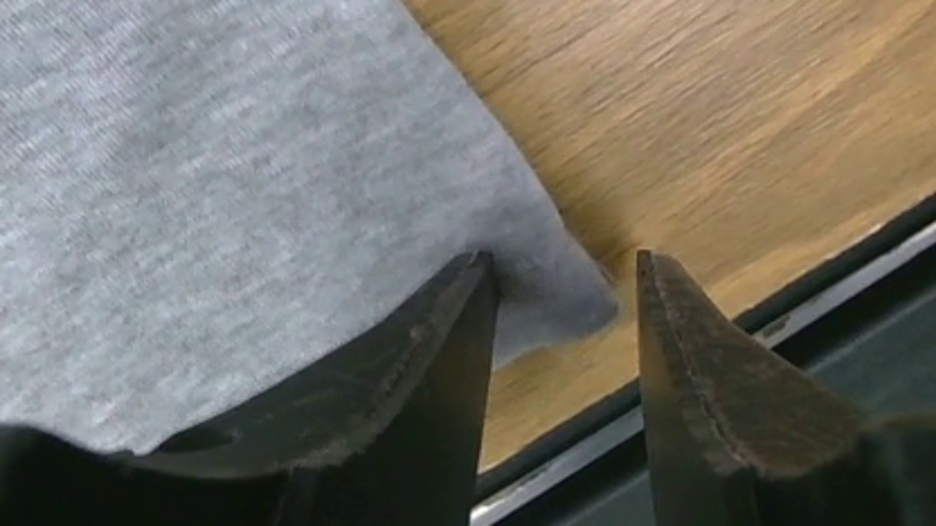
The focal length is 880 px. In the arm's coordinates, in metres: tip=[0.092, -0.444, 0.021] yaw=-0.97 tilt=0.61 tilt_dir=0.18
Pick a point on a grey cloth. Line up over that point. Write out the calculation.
Grey cloth: pixel (178, 151)
Where the gripper would land: (557, 259)
Error right in the image ≈ -0.058 m
Error up in the image ≈ 0.025 m
Image right, in the arm's axes = (cos(yaw), sin(yaw)) = (cos(-0.97), sin(-0.97)) = (0.565, -0.825)
Image up, in the arm's axes = (-sin(yaw), cos(yaw)) = (0.825, 0.565)
Move = error right × image right + error up × image up = -0.058 × (0.565, -0.825) + 0.025 × (0.825, 0.565) = (-0.012, 0.062) m
New position = tip + move = (0.092, -0.444) + (-0.012, 0.062) = (0.080, -0.382) m
Distance to move = √((-0.012)² + 0.062²) = 0.063 m
Lined up before the move (within 0.02 m)? 0.063 ≥ 0.02, so no
